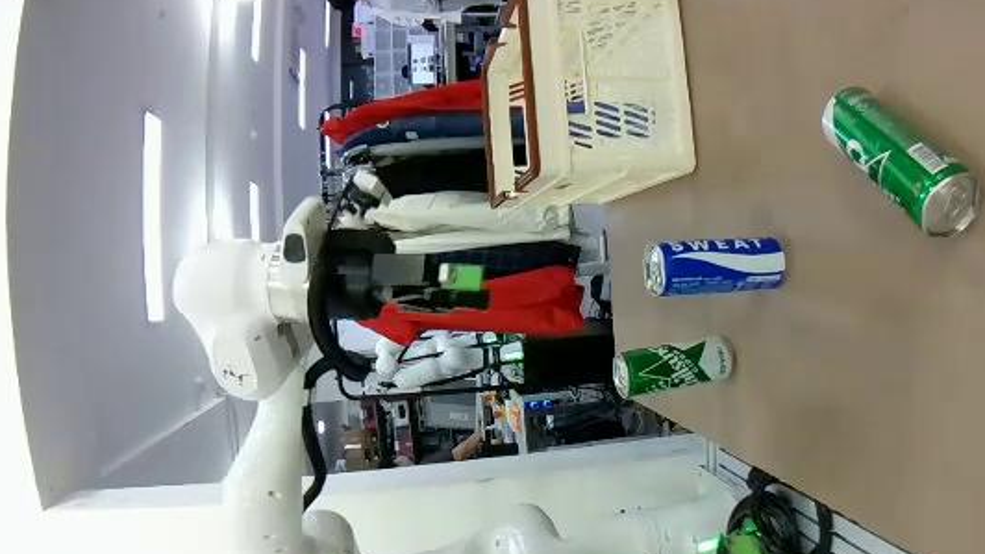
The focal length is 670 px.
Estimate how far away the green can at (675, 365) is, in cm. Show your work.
Physical size ≈ 14.0 cm
Opposite edges: (613, 376), (732, 356)
Size in pixels = √((732 − 613)² + (376 − 356)²) = 121 px
Depth = focal length × physical size / size in pixels = 670 × 14.0 / 121 = 77.5 cm
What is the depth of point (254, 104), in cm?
487.5
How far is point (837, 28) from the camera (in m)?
0.478
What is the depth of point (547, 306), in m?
2.111
